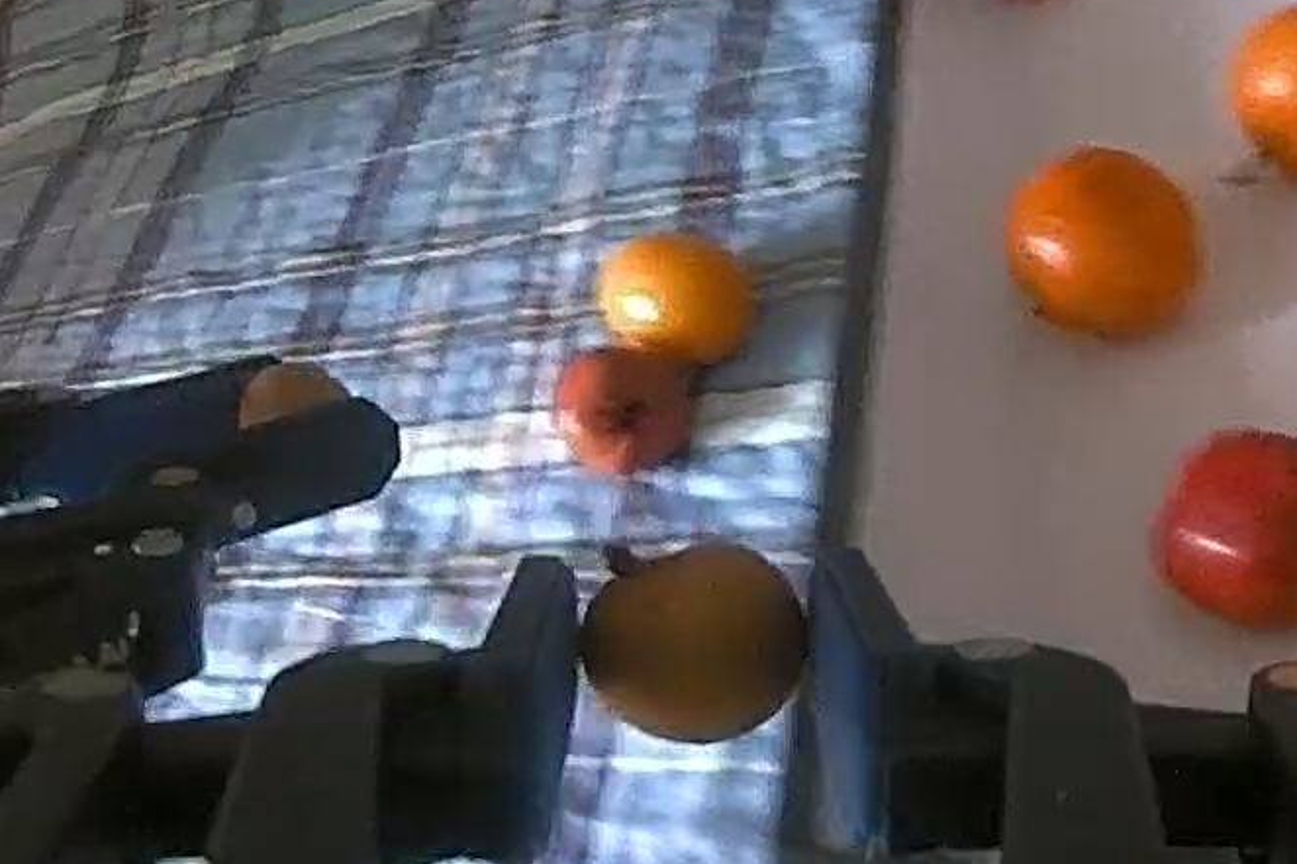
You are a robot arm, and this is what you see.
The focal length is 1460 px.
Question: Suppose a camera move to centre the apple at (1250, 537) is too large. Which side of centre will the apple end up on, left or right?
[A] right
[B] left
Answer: [B]

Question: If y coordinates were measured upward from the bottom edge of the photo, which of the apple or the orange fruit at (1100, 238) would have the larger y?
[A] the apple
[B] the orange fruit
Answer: [B]

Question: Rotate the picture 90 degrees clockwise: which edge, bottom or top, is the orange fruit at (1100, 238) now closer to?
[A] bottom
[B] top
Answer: [A]

